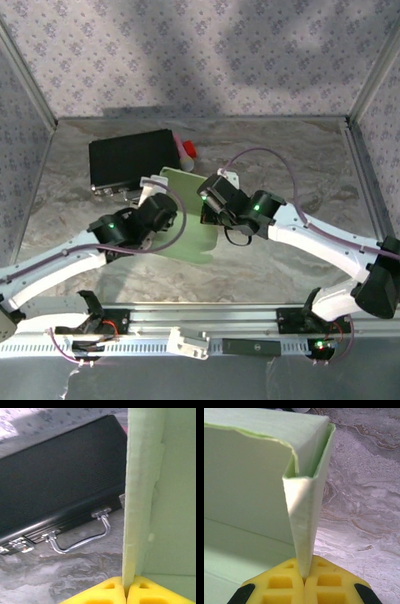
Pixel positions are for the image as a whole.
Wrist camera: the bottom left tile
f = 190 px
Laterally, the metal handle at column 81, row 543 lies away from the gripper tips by 7.6 centimeters left.
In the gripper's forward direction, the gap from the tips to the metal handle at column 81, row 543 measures 20.9 centimeters.
